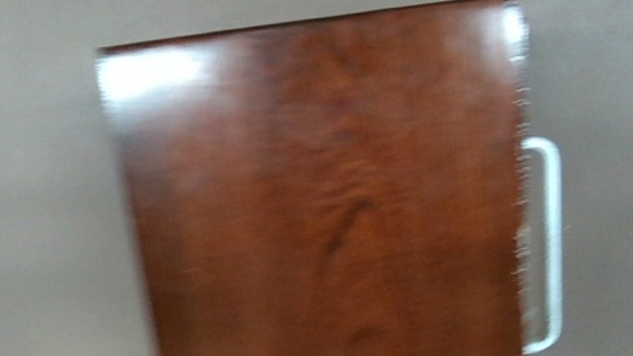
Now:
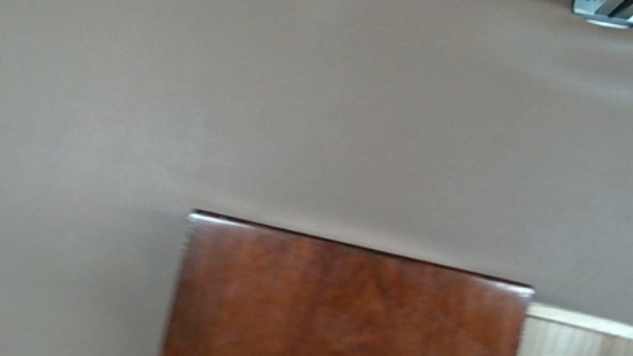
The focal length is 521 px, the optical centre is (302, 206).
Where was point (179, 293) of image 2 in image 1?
[123, 150]
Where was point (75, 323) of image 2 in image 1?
[65, 240]
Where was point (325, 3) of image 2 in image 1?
out of view
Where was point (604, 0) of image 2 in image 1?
out of view
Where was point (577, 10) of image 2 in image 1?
out of view
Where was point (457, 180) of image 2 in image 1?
out of view
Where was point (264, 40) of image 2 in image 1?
out of view
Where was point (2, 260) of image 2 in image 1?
out of view
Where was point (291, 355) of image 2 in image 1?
[267, 172]
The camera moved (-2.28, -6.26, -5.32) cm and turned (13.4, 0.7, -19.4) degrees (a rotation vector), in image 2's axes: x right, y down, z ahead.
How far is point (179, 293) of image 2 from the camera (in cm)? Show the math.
Match in image 1: (123, 150)
Lens distortion: small
Corrected for the turn = (123, 150) rotated by (-13.4, -0.7, 19.4) degrees = (126, 213)
Parallax in y = 213 − 293 = -80 px
Pixels from centre = 213 − 206 = 7 px
Depth = (focal length × move down − pixels from centre × move ahead) / parallax = (521 × (-6.26) − 7 × (-5.32)) / (-80) = (-3261.46 − (-37.24)) / (-80) = -3224.22 / (-80) = 40.3 cm
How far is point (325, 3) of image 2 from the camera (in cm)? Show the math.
Match in image 1: out of view, so can't triangulate
Depth by eye ≈ 61.6 cm
